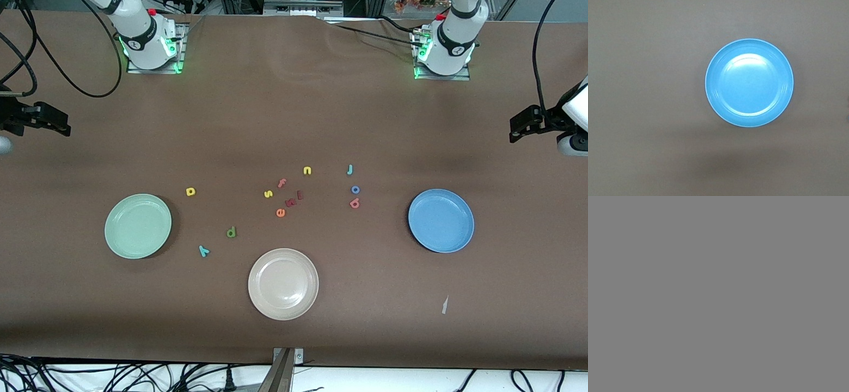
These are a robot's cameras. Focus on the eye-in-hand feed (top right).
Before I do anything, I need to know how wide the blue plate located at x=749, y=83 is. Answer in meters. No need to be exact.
0.20 m.
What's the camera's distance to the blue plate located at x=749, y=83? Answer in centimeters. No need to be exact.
55 cm.
